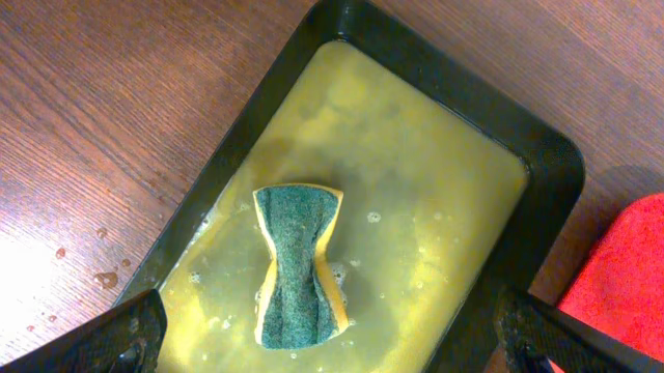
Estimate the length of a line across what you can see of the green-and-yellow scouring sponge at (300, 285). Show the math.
Real size ~ 9.0 cm
Edge pixels: (298, 183), (302, 347)
Size in the image = sqrt((302 - 298)**2 + (347 - 183)**2) = 164 px
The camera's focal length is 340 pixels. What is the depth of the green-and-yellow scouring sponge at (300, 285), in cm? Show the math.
Distance from the camera = focal length * real size / size in the image = 340 * 9.0 / 164 = 18.7 cm
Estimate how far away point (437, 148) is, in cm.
23.0
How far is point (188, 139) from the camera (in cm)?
21.3
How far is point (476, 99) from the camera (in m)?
0.215
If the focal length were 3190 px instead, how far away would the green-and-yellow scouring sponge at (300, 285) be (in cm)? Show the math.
Distance from the camera = focal length * real size / size in the image = 3190 * 9.0 / 164 = 175.1 cm
